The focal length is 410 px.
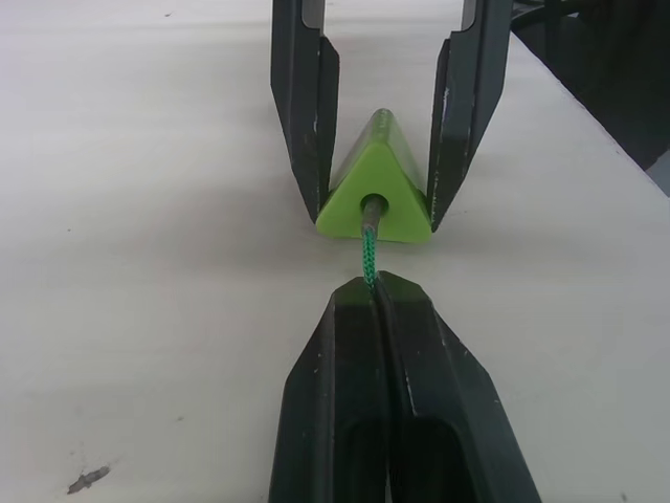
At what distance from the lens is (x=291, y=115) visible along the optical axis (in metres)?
0.103

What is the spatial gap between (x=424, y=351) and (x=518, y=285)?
0.061 metres

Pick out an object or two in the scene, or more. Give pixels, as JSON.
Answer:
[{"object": "lace", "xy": [369, 252]}]

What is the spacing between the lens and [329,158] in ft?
0.368

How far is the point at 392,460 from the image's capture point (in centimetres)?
6.0

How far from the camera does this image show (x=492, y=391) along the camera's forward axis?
6.5 cm

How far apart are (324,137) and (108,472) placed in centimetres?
9.0

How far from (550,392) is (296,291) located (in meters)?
0.066

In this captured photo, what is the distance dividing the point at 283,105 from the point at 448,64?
4.1cm

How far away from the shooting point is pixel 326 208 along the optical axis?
11.5 cm

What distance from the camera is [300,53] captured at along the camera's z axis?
0.328 ft

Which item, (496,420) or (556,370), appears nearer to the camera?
(496,420)

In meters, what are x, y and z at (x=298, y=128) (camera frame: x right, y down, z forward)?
(-0.009, -0.031, 0.104)

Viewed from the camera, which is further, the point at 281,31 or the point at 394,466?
the point at 281,31

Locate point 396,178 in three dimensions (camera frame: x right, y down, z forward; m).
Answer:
(0.016, -0.019, 0.106)

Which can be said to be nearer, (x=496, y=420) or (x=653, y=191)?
(x=496, y=420)

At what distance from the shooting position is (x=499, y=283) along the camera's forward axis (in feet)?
0.373

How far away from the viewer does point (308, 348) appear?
73 mm
